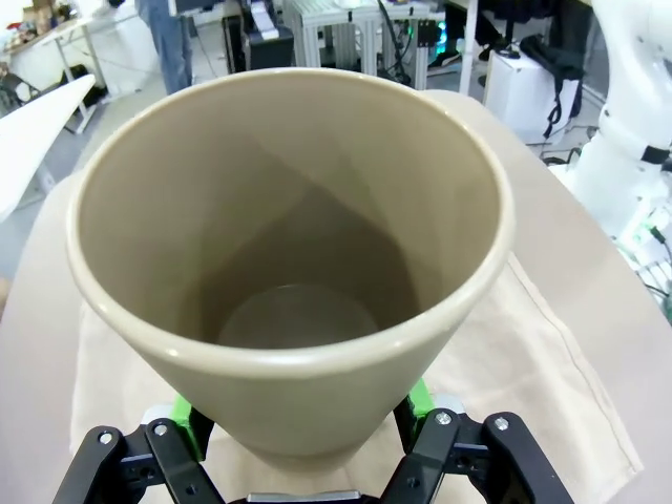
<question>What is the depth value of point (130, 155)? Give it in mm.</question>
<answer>approximately 89 millimeters</answer>
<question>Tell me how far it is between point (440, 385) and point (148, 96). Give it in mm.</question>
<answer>approximately 3150 millimeters</answer>
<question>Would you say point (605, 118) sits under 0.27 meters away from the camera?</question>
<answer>no</answer>
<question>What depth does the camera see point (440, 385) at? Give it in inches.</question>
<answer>approximately 8.8 inches</answer>
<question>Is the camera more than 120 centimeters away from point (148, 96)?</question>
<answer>yes</answer>
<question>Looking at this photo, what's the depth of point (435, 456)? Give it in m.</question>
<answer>approximately 0.086 meters</answer>
